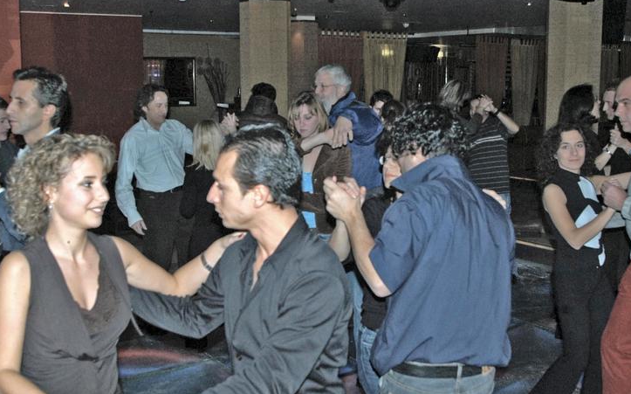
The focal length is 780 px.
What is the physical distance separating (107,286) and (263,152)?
0.57m

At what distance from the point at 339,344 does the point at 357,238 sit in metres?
0.51

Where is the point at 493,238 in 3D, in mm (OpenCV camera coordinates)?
(522, 123, 2293)

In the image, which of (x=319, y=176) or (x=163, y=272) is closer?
(x=163, y=272)

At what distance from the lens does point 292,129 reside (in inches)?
171

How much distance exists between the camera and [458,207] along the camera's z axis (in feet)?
7.33

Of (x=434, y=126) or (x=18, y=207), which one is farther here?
(x=434, y=126)

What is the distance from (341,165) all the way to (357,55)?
43.0ft

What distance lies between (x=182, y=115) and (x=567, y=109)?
1363 centimetres

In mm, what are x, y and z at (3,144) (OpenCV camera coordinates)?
(-1480, -248, 3732)

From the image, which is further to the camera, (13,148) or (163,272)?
(13,148)

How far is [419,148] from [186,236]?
3130 millimetres

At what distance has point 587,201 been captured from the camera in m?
3.49

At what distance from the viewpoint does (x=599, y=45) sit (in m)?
9.51

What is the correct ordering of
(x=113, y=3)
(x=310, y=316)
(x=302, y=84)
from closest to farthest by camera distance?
(x=310, y=316)
(x=113, y=3)
(x=302, y=84)

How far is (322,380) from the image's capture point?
1823mm

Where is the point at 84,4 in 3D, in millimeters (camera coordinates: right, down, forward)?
(-3381, -2807, 11500)

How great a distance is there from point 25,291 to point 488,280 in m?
1.25

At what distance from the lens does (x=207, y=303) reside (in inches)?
82.1

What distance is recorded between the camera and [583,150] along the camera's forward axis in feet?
11.5

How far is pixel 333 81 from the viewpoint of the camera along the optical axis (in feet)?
15.3

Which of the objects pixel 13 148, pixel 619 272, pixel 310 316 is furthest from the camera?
pixel 619 272

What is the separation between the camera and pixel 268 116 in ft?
12.8
